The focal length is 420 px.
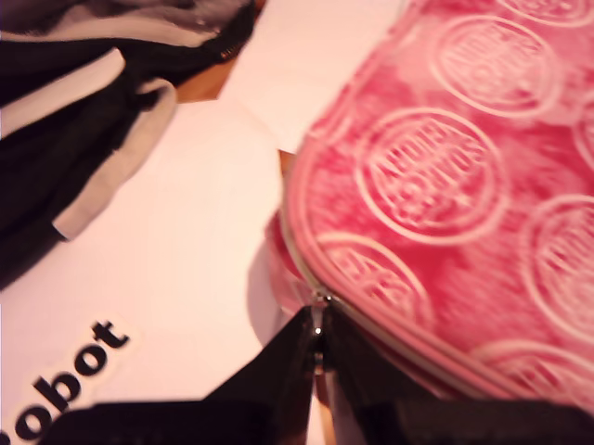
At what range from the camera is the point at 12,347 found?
217mm

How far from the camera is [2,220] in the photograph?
0.752 ft

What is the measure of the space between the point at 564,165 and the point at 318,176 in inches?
3.81

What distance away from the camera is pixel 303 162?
0.166m

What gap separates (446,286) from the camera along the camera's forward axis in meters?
0.142

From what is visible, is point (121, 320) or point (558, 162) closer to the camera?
point (558, 162)

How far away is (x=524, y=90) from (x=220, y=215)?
17.0 centimetres

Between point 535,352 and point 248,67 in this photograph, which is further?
point 248,67

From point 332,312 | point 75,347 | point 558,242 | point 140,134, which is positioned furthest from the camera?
point 140,134

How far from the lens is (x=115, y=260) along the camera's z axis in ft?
0.783

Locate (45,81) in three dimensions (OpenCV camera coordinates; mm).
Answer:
(-165, -94, 269)

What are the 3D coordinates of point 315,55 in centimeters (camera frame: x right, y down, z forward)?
(0.9, -12.7, 31.0)

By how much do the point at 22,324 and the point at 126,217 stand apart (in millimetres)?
77

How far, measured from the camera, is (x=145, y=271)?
9.32 inches

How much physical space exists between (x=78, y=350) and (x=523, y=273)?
8.30 inches

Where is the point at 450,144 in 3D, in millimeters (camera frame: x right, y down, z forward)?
(58, -33, 167)

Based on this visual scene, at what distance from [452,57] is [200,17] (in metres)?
0.192

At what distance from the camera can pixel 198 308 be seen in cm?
23.0

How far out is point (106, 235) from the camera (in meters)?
0.245

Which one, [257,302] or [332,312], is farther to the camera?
[257,302]

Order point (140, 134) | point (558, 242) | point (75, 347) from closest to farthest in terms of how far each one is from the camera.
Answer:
point (558, 242)
point (75, 347)
point (140, 134)

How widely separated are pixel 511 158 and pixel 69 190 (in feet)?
0.757

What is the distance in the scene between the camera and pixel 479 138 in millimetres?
169
